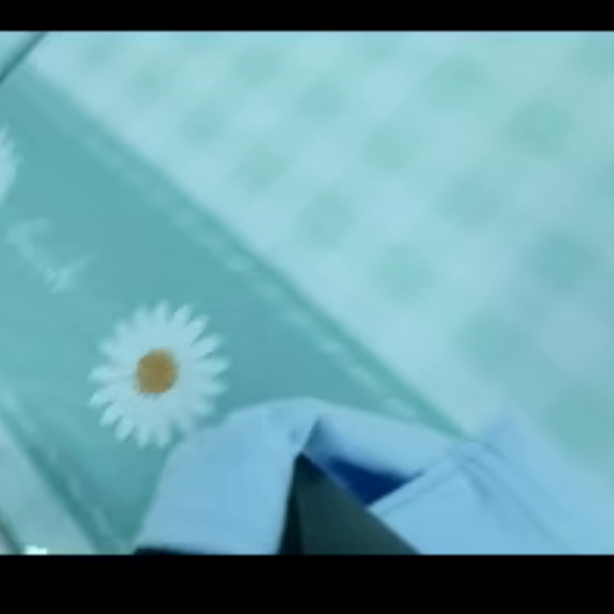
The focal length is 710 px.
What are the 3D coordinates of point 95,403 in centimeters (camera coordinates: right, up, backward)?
(-17.1, -7.8, -56.6)

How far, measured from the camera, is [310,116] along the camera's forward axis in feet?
1.98

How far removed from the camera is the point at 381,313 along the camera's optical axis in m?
0.53

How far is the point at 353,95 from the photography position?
0.60 meters

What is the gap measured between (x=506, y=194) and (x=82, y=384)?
1.186 ft

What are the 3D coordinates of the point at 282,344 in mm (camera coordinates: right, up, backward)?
(-19, -28, -540)

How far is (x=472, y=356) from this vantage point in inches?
19.60

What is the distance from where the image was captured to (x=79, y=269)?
2.016 feet

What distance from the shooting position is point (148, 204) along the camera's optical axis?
0.62 m

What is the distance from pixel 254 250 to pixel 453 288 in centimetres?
16.1

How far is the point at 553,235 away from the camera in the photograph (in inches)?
20.11

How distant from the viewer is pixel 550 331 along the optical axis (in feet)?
1.60

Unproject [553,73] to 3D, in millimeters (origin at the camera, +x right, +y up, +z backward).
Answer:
(184, 175, -555)

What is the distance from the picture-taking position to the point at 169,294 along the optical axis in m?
0.58

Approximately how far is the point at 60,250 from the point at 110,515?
0.789 feet

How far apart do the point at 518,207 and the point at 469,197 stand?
3.6 centimetres

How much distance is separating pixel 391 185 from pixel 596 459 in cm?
24.5

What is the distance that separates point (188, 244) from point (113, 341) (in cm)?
10.1
